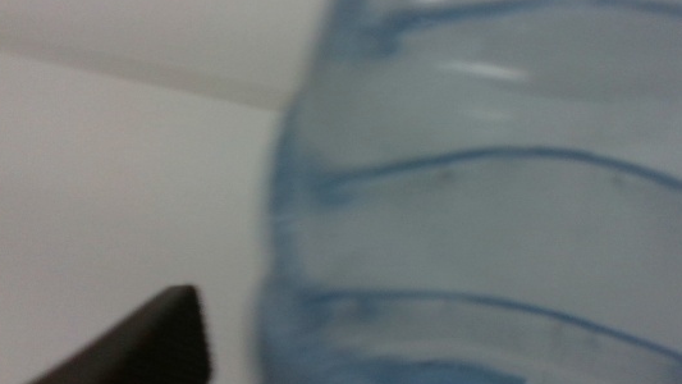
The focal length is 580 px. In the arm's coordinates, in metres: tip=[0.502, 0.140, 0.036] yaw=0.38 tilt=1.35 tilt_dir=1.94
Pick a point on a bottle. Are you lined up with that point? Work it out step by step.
Bottle: at (531, 204)
Where the gripper would land if lowered straight down: below the picture
Error right in the picture ≈ 0.057 m
Error up in the picture ≈ 0.123 m
Picture right, in the arm's axes = (cos(yaw), sin(yaw)) = (cos(0.38), sin(0.38)) = (0.929, 0.371)
Picture up, in the arm's axes = (-sin(yaw), cos(yaw)) = (-0.371, 0.929)
Move = error right × picture right + error up × picture up = 0.057 × (0.929, 0.371) + 0.123 × (-0.371, 0.929) = (0.007, 0.135) m
Target = tip + move = (0.502, 0.140) + (0.007, 0.135) = (0.509, 0.275) m
Length of the move = √(0.007² + 0.135²) = 0.135 m
Lined up (within 0.02 m)? 0.135 ≥ 0.02, so no
